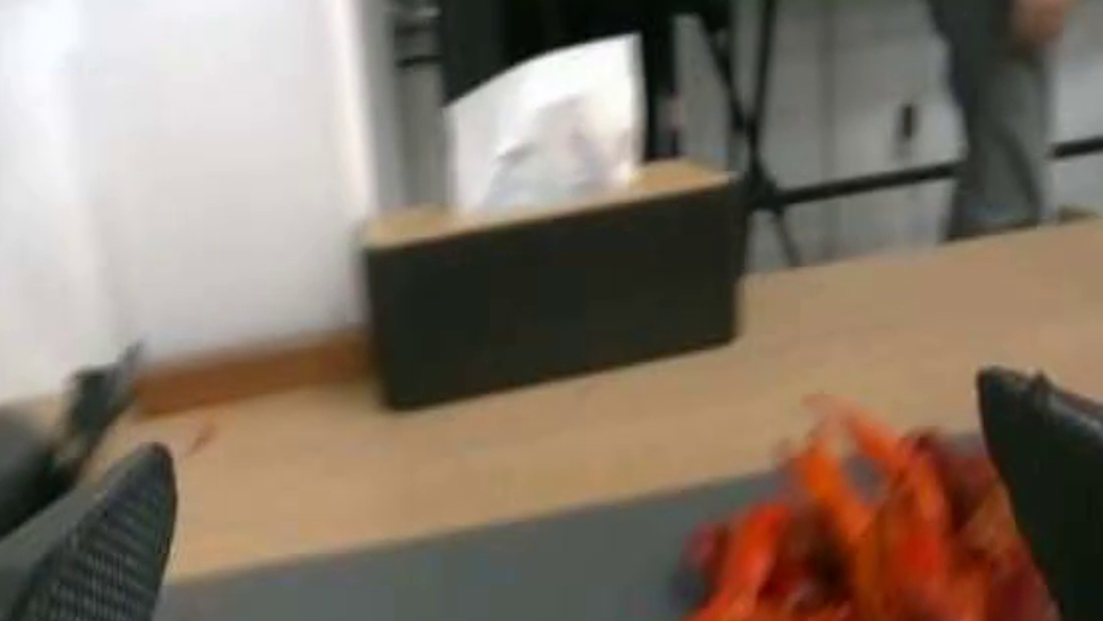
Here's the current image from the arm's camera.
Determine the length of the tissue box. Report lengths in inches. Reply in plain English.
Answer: The maximum extent of the tissue box is roughly 8.9 inches.
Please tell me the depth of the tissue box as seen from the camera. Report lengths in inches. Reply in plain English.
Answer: The camera is separated from the tissue box by 22.5 inches.
